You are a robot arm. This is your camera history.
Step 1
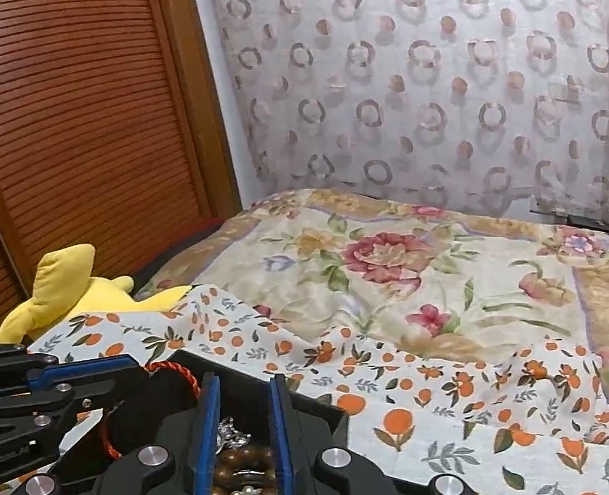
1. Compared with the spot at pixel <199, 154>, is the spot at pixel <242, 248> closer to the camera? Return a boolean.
true
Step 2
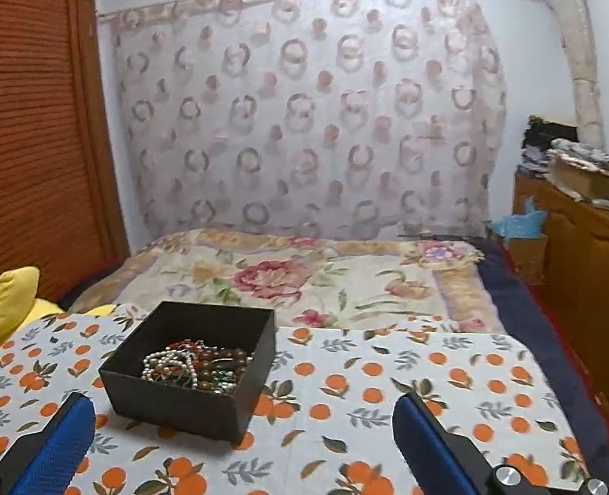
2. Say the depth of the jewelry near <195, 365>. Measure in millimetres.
327
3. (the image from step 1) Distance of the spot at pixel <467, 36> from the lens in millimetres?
1450
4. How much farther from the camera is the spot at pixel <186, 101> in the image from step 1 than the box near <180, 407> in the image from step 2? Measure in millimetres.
892
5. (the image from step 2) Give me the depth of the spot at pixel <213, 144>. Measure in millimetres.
2102
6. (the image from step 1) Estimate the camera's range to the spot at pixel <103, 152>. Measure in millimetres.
889
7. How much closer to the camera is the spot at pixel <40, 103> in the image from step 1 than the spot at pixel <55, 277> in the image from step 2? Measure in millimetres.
310
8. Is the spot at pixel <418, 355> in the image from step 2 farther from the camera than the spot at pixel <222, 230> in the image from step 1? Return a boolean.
false
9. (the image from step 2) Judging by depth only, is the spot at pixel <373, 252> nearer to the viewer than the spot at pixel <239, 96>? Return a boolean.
true
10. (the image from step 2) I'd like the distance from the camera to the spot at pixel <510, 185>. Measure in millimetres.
2012
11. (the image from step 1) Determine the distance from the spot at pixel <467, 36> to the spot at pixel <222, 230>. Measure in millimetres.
1483
